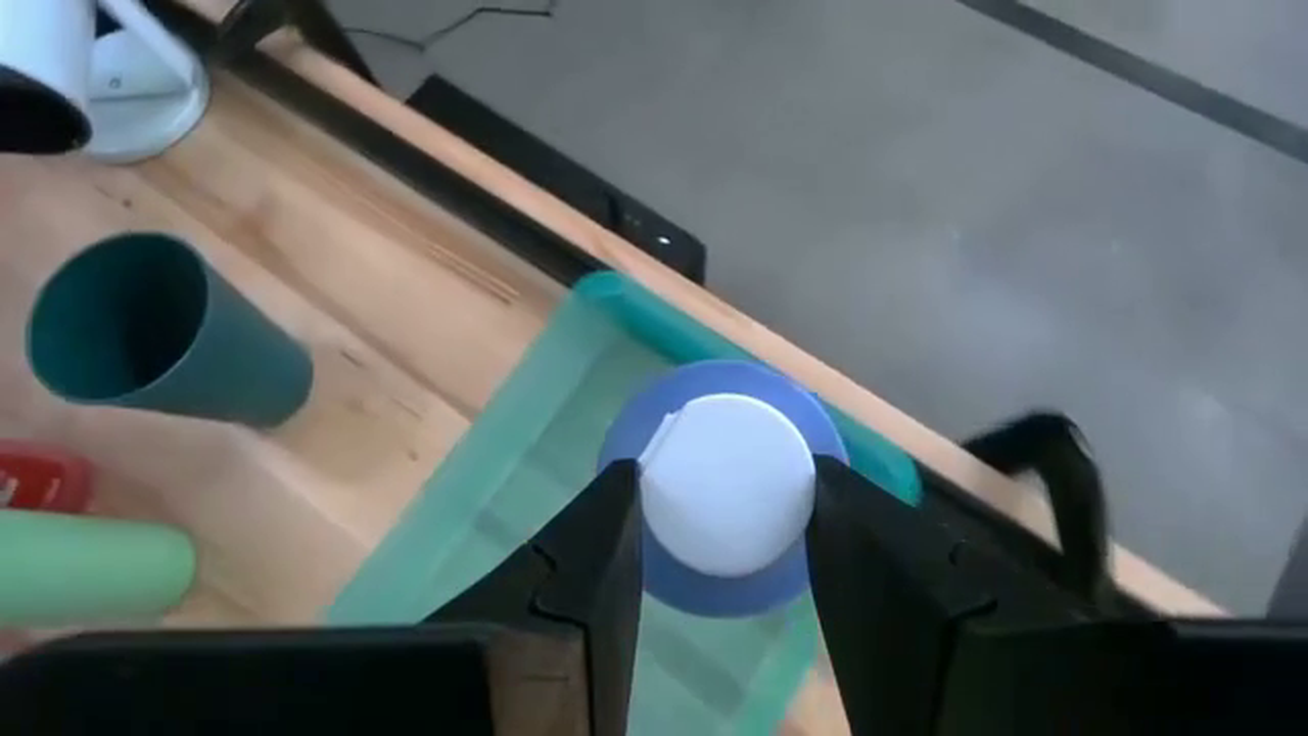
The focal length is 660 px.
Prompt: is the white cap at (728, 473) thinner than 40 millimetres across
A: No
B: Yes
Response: B: Yes

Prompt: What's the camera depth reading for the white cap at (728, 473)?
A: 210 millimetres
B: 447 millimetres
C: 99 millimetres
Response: C: 99 millimetres

